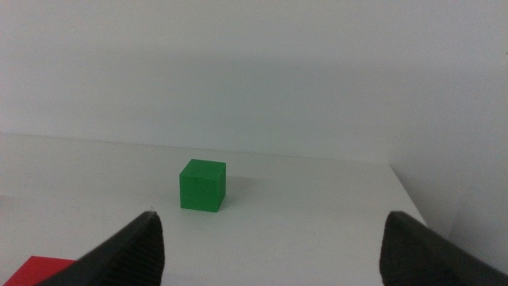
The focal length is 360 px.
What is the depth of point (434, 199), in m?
0.676
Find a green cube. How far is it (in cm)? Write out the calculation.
Pixel: (202, 184)
Opposite edges: (199, 210), (205, 160)
Size in the image = √((205 − 199)² + (210 − 160)²) = 50 px
True size ≈ 6.9 cm
Depth = focal length × true size ÷ size in the image = 360 × 6.9 ÷ 50 = 49.7 cm
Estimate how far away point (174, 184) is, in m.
0.539
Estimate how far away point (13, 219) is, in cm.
43.7
